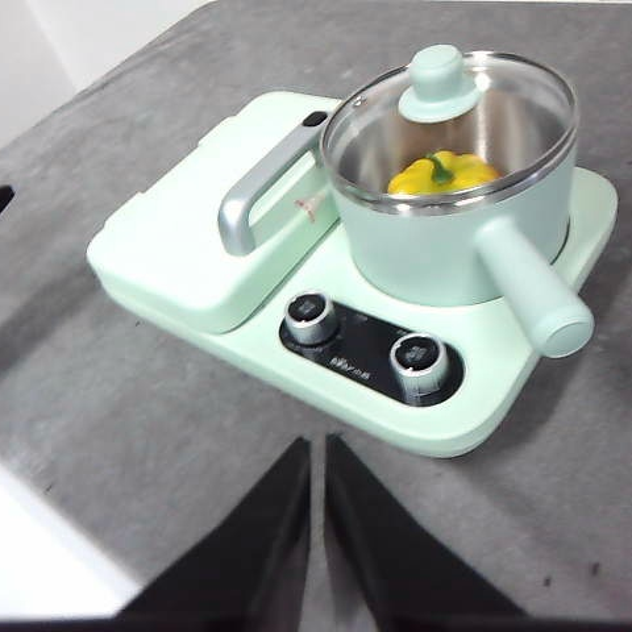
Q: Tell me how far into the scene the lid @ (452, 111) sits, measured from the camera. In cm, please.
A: Maybe 35.2 centimetres.
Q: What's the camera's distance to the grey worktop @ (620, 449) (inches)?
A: 14.1 inches from the camera.
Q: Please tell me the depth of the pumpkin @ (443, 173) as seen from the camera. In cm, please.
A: Estimated at 39.5 centimetres.
